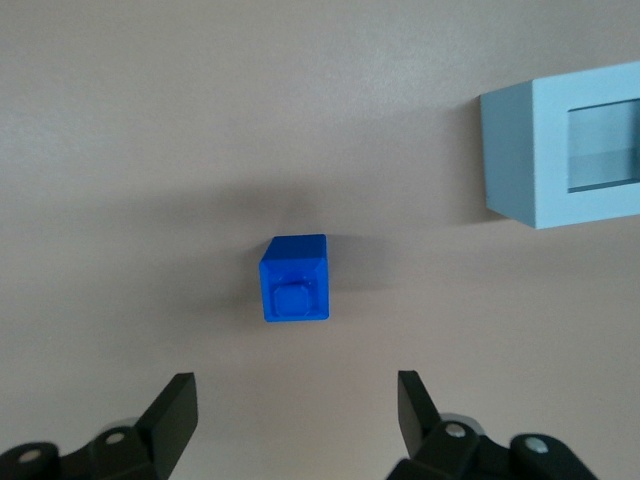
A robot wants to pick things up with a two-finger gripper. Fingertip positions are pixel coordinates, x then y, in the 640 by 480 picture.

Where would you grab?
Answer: [[250, 279], [343, 276]]

